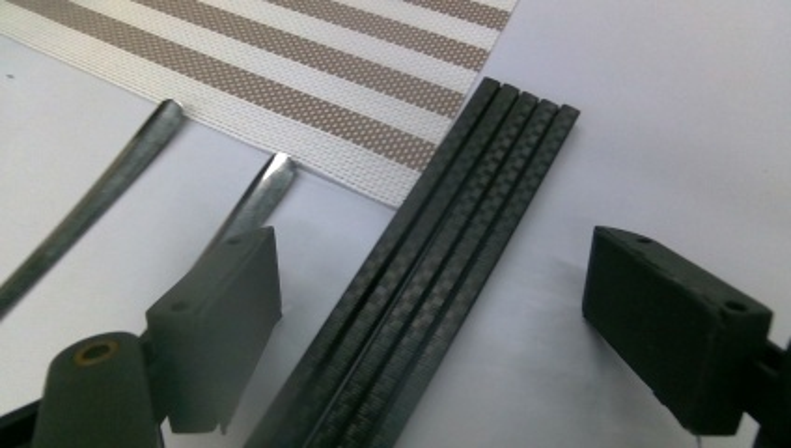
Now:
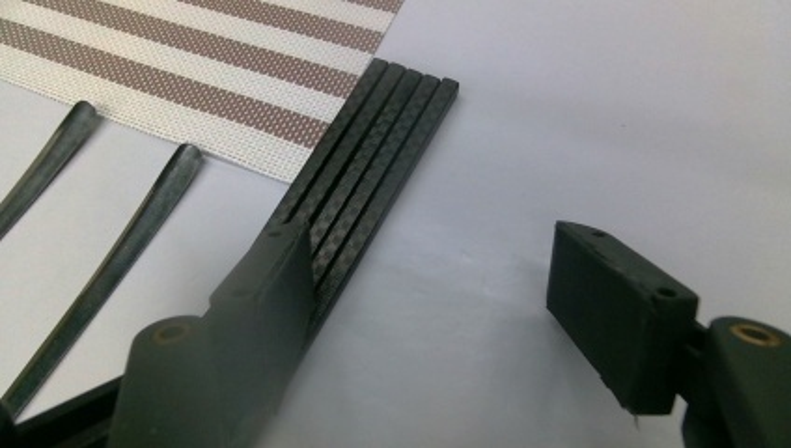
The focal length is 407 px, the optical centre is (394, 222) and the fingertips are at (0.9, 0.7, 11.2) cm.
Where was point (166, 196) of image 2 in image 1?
[256, 210]
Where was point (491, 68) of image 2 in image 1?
[609, 97]
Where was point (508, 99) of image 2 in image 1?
[631, 133]
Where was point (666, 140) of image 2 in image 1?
out of view
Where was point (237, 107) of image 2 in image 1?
[332, 118]
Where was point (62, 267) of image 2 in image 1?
[141, 277]
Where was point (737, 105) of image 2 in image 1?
out of view
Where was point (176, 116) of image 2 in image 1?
[266, 123]
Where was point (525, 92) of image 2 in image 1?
[648, 126]
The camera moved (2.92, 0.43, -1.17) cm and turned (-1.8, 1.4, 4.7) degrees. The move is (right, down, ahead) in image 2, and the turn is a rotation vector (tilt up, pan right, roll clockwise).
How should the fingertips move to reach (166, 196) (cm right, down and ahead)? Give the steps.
Match in image 1: (256, 210)
Lens distortion: small
Corrected for the turn = (256, 210) rotated by (1.8, -1.4, -4.7) degrees = (244, 209)
Disparity in x = 244 - 166 = 78 px
Pixels from centre = 244 - 394 = -150 px
Depth = (focal length * move right - pixels from centre * move ahead) / disparity = (407 * 2.92 - (-150) * (-1.17)) / 78 = (1188.44 - 175.5) / 78 = 1012.94 / 78 = 13.0 cm
Right of the camera = (x - centre x) * depth / focal length = (166 - 394) * 13.0 / 407 = -7.3 cm
Down from the camera = (y - centre y) * depth / focal length = (196 - 222) * 13.0 / 407 = -0.8 cm
From the fingertips = (right, down, depth) - fingertips = (-7.3, -0.8, 13.0) - (0.9, 0.7, 11.2) = (-8.2, -1.5, 1.8) cm
Would the fingertips close on that exact spot? no
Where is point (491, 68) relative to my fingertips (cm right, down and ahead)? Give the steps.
Match in image 1: (609, 97)
Lens distortion: small
Corrected for the turn = (609, 97) rotated by (1.8, -1.4, -4.7) degrees = (587, 68)
Disparity in x = 587 - 491 = 96 px
Pixels from centre = 587 - 394 = 193 px
Depth = (focal length * move right - pixels from centre * move ahead) / disparity = (407 * 2.92 - 193 * (-1.17)) / 96 = (1188.44 - (-225.81)) / 96 = 1414.25 / 96 = 14.7 cm
Right of the camera = (x - centre x) * depth / focal length = (491 - 394) * 14.7 / 407 = 3.5 cm
Down from the camera = (y - centre y) * depth / focal length = (68 - 222) * 14.7 / 407 = -5.6 cm
From the fingertips = (right, down, depth) - fingertips = (3.5, -5.6, 14.7) - (0.9, 0.7, 11.2) = (2.6, -6.3, 3.5) cm
Would the fingertips close on that exact spot? no
